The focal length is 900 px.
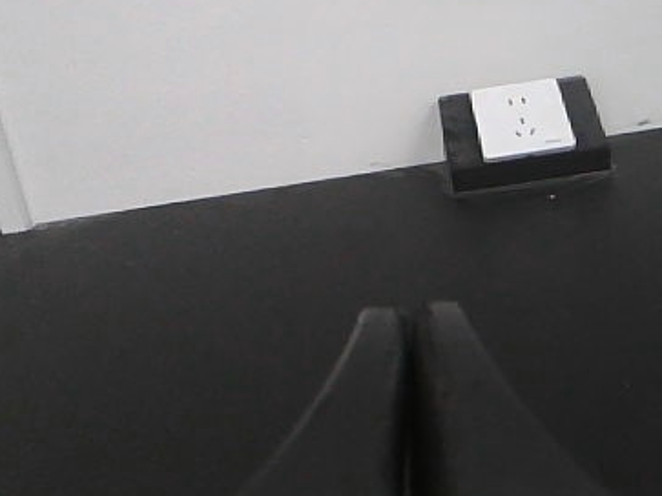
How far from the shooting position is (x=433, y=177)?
84.9cm

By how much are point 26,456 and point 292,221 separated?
320 millimetres

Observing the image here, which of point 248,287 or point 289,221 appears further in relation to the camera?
point 289,221

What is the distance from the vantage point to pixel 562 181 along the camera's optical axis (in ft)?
2.58

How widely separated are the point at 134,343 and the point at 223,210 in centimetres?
22.7

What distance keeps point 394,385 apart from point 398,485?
0.01 meters

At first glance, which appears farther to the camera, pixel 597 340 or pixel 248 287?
pixel 248 287

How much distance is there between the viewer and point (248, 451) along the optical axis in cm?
52.6

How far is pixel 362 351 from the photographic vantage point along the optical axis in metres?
0.10

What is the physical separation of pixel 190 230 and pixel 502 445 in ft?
2.51

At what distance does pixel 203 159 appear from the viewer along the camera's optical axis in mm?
892

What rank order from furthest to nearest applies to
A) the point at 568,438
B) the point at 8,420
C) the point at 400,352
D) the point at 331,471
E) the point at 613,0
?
the point at 613,0
the point at 8,420
the point at 568,438
the point at 400,352
the point at 331,471

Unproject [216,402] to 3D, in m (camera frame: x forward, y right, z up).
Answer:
(0.577, -0.069, -0.093)

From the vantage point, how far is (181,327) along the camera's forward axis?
67.3 centimetres

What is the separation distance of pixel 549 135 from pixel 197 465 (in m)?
0.44

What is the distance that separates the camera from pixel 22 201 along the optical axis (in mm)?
908

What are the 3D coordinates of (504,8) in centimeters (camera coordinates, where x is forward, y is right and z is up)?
(81.7, 16.3, 22.6)

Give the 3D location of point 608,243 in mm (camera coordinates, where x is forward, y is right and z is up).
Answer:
(666, 209, 3)

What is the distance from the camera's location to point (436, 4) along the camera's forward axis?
2.682 feet

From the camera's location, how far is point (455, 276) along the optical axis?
0.66 m

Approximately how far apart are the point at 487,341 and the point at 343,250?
19.1cm

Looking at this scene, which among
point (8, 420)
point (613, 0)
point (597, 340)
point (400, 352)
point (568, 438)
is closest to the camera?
point (400, 352)

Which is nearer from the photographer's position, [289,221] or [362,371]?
[362,371]
